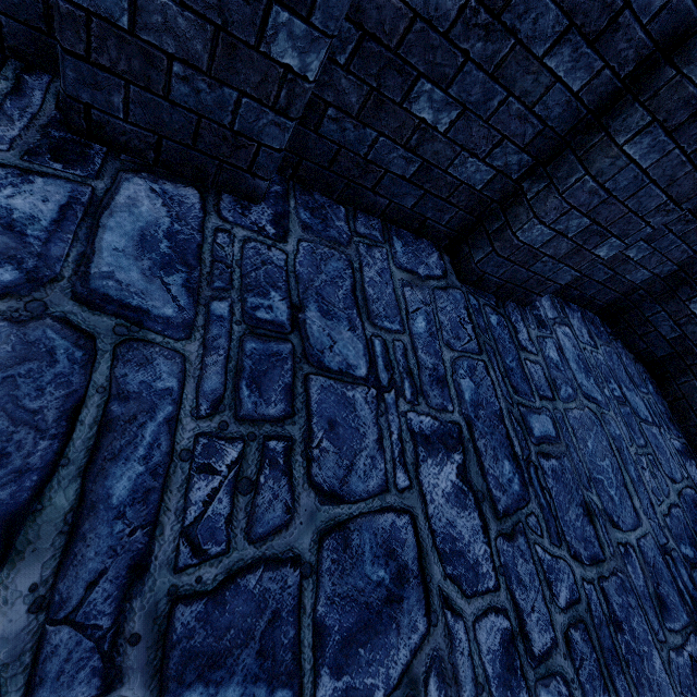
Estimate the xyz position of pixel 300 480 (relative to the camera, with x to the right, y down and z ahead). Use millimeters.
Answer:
(-208, 567, 1494)

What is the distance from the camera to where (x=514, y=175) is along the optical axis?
260 centimetres

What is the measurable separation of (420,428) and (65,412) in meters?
1.62

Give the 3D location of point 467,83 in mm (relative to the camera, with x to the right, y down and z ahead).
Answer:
(690, -1535, 2018)

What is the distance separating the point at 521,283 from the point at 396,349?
1.68 metres

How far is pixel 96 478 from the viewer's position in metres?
1.14

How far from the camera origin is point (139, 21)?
53.6 inches

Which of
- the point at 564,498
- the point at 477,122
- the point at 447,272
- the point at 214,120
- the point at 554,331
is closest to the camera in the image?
the point at 214,120

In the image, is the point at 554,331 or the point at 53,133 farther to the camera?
the point at 554,331

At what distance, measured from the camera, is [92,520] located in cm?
109

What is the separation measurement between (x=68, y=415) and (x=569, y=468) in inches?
119

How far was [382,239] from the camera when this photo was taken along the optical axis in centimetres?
271

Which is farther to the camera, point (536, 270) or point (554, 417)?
point (536, 270)

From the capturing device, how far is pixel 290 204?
232cm

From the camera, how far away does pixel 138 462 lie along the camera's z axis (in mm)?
1225

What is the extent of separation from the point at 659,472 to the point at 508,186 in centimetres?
310

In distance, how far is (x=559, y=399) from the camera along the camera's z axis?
3.01m

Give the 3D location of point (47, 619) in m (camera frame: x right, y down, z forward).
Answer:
(-0.82, 0.74, 0.95)

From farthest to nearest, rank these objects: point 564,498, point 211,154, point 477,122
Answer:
1. point 564,498
2. point 477,122
3. point 211,154

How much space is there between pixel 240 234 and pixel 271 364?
2.64ft

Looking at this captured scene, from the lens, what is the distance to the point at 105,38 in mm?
1396

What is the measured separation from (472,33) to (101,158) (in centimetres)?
199

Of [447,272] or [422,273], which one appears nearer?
[422,273]
